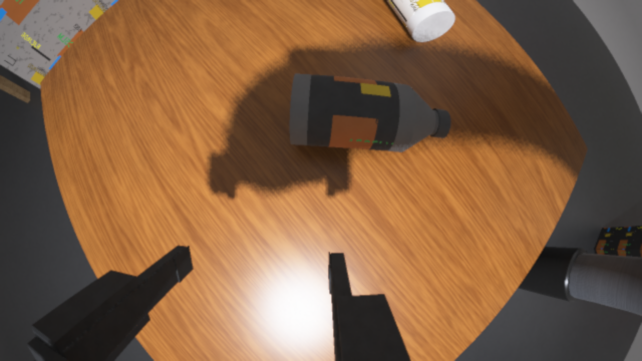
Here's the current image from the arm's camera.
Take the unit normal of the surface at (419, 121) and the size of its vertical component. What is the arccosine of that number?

41°

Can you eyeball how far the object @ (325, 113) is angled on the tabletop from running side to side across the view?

3°

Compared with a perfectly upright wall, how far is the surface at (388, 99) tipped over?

88°

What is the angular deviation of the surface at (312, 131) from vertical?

32°

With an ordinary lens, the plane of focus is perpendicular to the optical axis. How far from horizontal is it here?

9°

